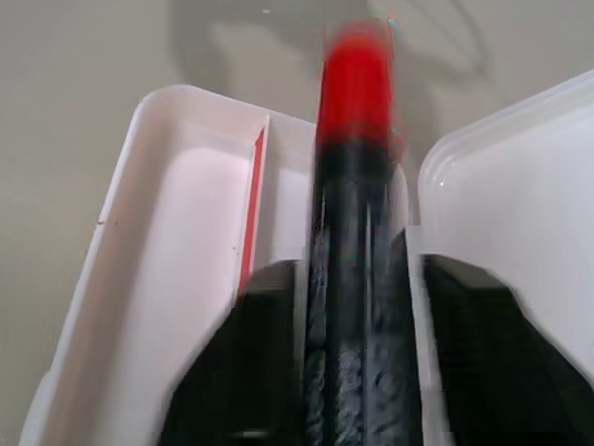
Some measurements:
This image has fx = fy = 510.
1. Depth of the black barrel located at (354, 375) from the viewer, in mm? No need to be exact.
78 mm
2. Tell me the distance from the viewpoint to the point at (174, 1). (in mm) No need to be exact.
225 mm
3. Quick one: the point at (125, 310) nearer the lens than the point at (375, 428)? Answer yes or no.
no
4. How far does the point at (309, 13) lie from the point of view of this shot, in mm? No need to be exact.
253 mm
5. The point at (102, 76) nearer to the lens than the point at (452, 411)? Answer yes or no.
no
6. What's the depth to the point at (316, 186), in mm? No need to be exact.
106 mm
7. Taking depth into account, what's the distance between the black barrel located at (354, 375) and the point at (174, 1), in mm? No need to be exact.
200 mm
